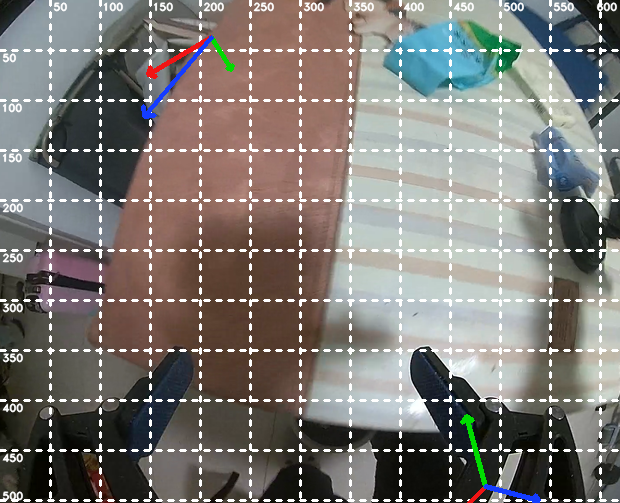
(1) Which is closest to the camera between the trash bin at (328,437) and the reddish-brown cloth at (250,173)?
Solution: the reddish-brown cloth
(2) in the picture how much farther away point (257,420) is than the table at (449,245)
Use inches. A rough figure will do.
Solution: 25 inches
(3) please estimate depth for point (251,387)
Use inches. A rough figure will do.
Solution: 8 inches
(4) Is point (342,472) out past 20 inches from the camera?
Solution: yep
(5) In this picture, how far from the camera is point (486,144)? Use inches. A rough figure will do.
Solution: 9 inches
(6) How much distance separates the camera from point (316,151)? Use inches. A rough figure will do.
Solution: 10 inches
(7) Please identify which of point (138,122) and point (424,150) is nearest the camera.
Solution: point (424,150)
